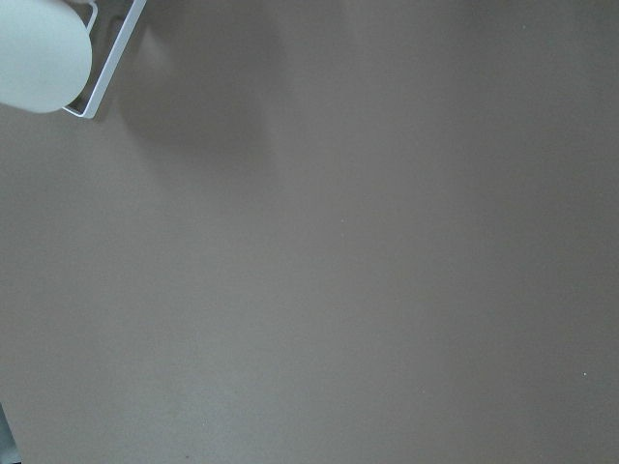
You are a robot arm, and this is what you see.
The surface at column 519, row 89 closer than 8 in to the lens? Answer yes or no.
No.
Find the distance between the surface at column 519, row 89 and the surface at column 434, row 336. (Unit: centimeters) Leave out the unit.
20.8
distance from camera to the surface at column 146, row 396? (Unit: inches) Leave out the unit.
15.9
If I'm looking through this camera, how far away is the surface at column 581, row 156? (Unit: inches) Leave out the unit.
13.7
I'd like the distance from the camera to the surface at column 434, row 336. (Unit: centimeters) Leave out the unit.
37.6
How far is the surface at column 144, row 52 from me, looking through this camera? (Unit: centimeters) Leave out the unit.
36.4
